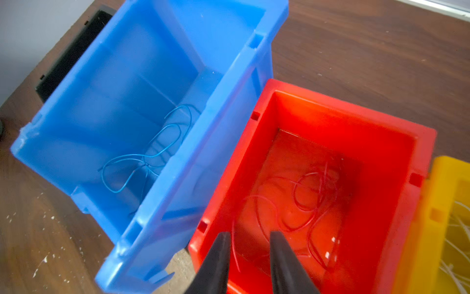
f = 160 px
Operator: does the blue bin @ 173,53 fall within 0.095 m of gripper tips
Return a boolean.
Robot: False
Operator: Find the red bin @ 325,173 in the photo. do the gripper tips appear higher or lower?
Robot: Lower.
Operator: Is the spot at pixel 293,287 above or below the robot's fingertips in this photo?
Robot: Below.
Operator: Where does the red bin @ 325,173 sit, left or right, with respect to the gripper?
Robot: Right.
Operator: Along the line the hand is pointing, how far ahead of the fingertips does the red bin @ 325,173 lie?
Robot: Approx. 0.088 m.
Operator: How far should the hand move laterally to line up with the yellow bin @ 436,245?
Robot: 0.109 m right.
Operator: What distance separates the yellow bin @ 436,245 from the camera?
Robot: Approx. 0.092 m.
